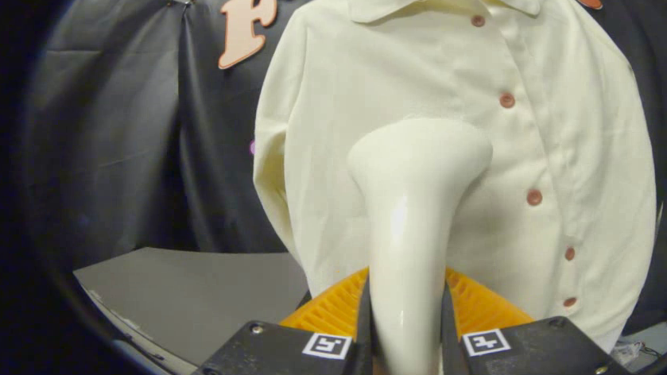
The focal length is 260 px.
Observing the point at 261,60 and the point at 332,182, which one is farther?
the point at 261,60

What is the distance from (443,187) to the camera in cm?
12.1

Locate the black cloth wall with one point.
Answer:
[117,128]

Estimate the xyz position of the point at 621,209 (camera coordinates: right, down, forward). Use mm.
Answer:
(292, 41, 145)

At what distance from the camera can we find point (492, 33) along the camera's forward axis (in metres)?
0.17

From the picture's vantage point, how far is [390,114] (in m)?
0.20

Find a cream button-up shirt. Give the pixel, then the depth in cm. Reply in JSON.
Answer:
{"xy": [570, 128], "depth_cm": 15.8}

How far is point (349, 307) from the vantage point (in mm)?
106

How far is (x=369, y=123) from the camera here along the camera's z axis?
20.9 centimetres

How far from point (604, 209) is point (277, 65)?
384 mm

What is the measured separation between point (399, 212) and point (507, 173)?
4.98 inches

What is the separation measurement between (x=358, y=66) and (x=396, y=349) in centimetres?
23.8

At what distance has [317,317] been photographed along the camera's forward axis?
99 millimetres

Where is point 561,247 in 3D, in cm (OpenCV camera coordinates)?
(20.1, 7.3, 16.6)

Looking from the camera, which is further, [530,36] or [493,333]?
[530,36]

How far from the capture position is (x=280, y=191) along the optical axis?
0.807 feet

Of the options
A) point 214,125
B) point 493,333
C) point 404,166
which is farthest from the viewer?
point 214,125

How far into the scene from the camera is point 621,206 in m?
0.14

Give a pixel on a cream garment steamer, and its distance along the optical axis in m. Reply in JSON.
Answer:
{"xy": [411, 199], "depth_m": 0.120}

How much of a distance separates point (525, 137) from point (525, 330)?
186 mm
